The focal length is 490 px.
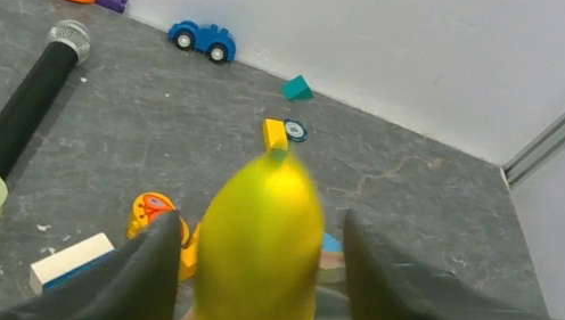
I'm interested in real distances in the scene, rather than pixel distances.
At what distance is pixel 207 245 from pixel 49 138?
418 mm

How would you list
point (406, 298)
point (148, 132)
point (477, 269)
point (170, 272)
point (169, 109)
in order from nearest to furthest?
point (406, 298) → point (170, 272) → point (148, 132) → point (169, 109) → point (477, 269)

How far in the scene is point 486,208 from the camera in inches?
28.46

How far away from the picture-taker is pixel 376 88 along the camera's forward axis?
75.9 centimetres

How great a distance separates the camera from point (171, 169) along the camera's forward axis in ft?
1.747

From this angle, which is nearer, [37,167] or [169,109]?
[37,167]

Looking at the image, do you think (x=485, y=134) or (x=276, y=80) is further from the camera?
(x=485, y=134)

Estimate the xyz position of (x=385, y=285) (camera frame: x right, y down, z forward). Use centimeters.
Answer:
(2.0, 2.4, 9.7)

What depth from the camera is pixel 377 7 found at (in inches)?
26.35

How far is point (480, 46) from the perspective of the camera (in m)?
0.697

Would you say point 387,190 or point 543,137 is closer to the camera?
point 387,190

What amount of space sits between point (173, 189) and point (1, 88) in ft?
0.691

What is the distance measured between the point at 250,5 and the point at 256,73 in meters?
0.094

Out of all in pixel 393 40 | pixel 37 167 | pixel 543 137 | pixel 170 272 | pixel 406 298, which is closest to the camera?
pixel 406 298

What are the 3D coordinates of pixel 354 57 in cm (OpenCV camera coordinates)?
(10.5, -15.0, 72.4)

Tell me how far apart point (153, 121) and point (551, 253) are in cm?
57.8

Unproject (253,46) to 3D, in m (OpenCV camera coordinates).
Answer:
(-0.043, -0.167, 0.722)

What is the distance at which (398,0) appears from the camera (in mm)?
660

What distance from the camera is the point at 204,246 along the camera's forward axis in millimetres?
140

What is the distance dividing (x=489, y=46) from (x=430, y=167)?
0.189 metres

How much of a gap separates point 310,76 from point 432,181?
0.772 feet

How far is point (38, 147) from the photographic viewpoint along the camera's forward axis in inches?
18.95

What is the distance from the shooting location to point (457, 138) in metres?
0.799
